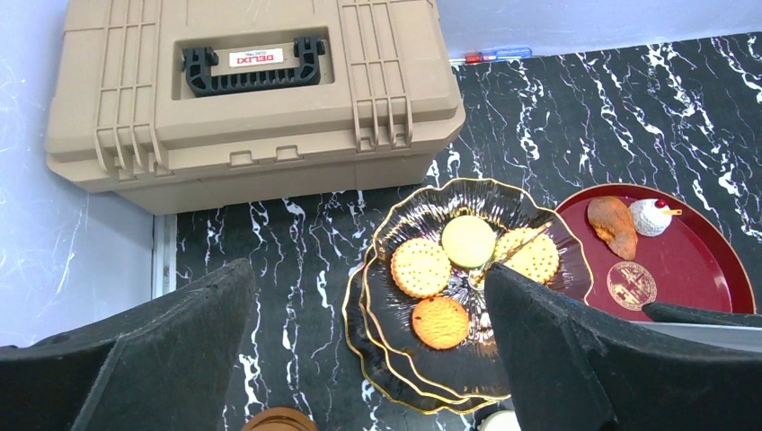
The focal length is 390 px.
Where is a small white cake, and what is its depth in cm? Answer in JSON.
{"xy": [651, 220], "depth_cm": 55.7}
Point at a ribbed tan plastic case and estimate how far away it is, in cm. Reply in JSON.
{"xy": [189, 152], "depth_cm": 40.4}
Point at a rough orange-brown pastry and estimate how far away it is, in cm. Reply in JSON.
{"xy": [609, 217], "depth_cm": 56.7}
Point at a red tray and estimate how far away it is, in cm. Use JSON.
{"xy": [686, 271], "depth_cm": 56.1}
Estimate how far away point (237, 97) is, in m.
0.39
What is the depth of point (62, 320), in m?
0.40
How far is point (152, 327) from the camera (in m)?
0.08
